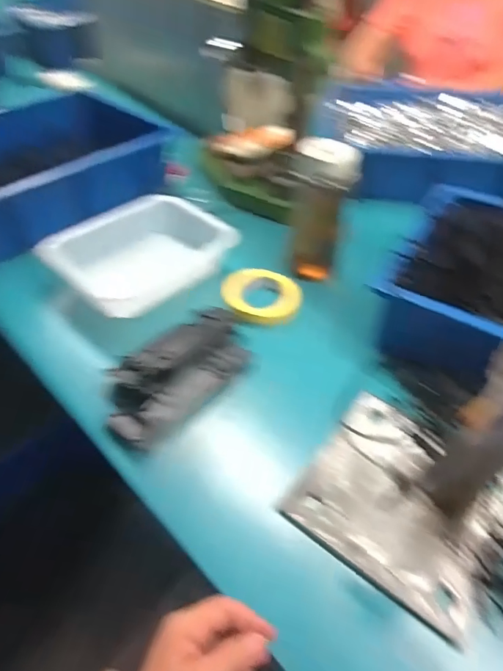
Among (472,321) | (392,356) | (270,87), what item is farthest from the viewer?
(270,87)

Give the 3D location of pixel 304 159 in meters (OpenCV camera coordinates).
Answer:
(0.076, -0.250, 0.671)

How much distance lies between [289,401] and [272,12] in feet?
1.863

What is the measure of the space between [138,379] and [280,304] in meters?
0.240

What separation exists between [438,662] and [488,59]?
4.604 feet

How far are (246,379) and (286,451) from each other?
0.344ft

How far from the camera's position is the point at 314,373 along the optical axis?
1.983 ft

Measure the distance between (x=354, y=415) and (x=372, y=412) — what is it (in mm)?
22

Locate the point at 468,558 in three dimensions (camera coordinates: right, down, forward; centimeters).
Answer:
(20.5, 21.0, 44.4)

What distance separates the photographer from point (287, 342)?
63.3 cm

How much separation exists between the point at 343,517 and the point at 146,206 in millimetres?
535

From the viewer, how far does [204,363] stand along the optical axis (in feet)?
1.946

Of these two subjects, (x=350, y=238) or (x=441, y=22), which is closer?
(x=350, y=238)

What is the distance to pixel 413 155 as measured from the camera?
695mm

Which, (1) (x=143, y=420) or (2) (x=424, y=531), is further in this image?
(1) (x=143, y=420)

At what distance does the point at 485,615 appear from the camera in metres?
0.417

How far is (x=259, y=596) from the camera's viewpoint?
0.434 metres

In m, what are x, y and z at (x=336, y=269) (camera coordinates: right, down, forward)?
(0.135, -0.105, 0.753)

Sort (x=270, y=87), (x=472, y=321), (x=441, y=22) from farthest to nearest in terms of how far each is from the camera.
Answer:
1. (x=441, y=22)
2. (x=270, y=87)
3. (x=472, y=321)

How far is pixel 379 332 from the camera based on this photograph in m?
0.624

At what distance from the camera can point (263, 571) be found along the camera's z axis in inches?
17.76

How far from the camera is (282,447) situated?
54.2 cm

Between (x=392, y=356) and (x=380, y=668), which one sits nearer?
(x=380, y=668)
